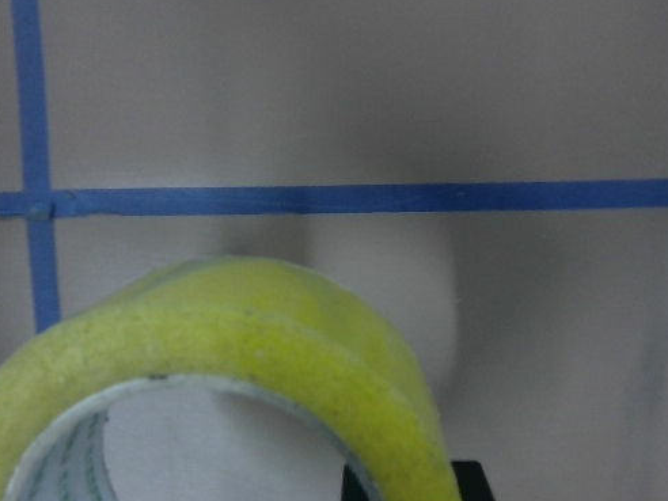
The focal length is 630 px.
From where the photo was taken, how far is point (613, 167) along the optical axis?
21.8cm

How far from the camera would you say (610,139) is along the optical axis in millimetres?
217

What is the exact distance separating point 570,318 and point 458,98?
8.8 cm

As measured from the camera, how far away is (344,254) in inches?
8.99

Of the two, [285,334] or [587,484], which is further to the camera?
[587,484]

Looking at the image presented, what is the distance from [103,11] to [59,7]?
0.053ft

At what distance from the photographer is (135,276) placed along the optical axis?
23.5 centimetres

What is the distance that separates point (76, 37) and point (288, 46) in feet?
0.247

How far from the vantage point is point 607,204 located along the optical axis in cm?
21.9

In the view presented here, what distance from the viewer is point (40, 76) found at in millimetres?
232

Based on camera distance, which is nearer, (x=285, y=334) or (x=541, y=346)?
(x=285, y=334)

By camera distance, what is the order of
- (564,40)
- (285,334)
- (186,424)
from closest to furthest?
(285,334), (564,40), (186,424)

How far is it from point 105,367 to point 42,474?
0.040 m

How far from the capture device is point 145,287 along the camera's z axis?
0.171 metres

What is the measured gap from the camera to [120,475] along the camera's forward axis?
0.242 m

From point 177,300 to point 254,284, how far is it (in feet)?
0.147

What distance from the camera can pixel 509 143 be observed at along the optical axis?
0.220 m

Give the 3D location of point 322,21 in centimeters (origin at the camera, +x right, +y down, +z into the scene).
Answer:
(-0.4, -7.9, 22.2)

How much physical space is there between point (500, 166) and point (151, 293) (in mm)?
140

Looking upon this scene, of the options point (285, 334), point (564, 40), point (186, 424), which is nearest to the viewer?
point (285, 334)

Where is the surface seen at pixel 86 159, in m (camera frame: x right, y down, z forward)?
(-0.089, -0.033, 0.233)

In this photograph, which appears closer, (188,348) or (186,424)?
(188,348)

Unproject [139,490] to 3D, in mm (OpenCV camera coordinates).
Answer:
(-75, 93, 243)
